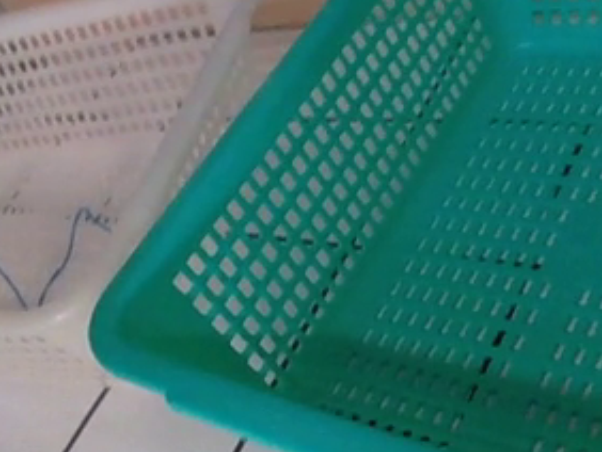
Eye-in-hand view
distance from camera to the surface at column 489, row 325, in m? Number only.
Answer: 0.38
How far is the surface at column 485, row 282 from me, looking through this camera, in m? Number only.
Answer: 0.40
Is the surface at column 94, row 406 nearer than 0.8 metres to the camera or not? Reply YES or NO.
Answer: YES
Which is further into the scene, the surface at column 214, row 235 or the surface at column 432, row 15?
Answer: surface at column 432, row 15
